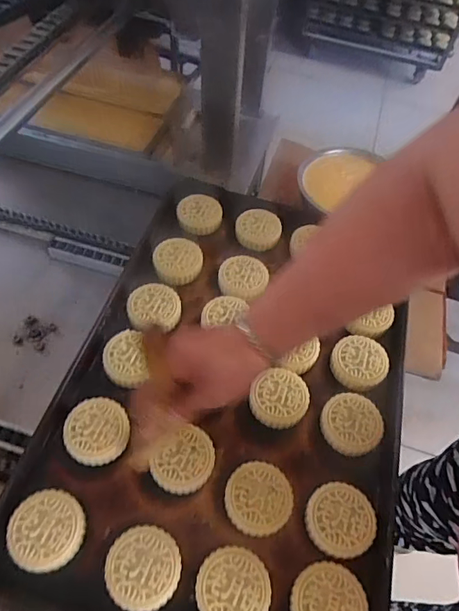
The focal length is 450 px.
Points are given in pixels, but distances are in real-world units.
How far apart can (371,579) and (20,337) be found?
520 mm

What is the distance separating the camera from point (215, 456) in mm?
526

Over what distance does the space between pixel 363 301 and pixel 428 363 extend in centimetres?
46.4

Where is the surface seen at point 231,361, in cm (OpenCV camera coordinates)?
(0.2, 5.2, 41.0)

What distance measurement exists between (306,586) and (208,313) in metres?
0.33

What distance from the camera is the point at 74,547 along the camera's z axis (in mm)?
443

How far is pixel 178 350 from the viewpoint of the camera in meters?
0.40

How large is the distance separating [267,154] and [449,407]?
0.90 m

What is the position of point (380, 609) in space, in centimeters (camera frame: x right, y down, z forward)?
(14.6, 29.3, 43.0)

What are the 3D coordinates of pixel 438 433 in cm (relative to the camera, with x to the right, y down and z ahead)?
(58.7, 36.0, 125.6)

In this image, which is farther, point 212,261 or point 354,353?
point 212,261

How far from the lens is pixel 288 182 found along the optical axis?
101.9cm

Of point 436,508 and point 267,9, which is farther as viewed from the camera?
point 267,9

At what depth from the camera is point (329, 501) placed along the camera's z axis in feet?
1.58

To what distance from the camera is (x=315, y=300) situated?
1.271 feet

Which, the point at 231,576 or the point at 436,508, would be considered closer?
the point at 231,576

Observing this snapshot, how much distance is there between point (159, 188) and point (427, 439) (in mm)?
1007

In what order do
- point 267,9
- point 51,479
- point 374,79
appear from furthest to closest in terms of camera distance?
point 374,79
point 267,9
point 51,479

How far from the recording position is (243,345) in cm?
41.2

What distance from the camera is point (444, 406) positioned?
130.6 centimetres

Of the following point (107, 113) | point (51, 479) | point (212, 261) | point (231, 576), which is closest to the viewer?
point (231, 576)

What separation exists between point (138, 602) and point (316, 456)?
243 millimetres

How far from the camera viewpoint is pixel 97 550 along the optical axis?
1.499ft
